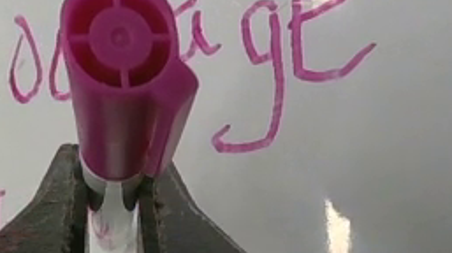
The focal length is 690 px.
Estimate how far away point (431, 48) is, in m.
0.170
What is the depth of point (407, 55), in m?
0.173
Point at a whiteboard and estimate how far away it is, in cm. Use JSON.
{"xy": [449, 104], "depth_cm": 16.9}
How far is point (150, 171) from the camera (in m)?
0.107
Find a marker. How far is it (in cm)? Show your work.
Location: (132, 88)
Endpoints: (75, 120), (192, 100)
Span in pixels = √((192 - 75)² + (120 - 100)²) = 119 px
True span ≈ 1.4 cm
Distance = focal length × true span / span in pixels = 690 × 1.4 / 119 = 8.1 cm
